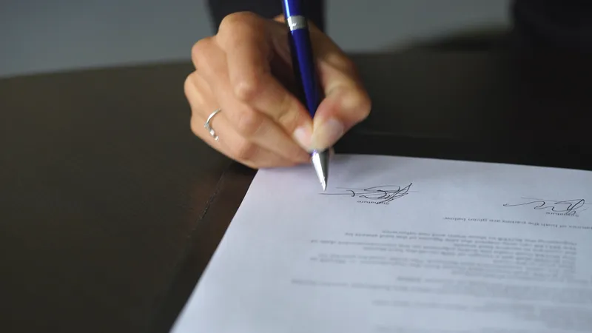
The camera is separated from the chrome pen tip @ (321, 166) by 37.0 cm.
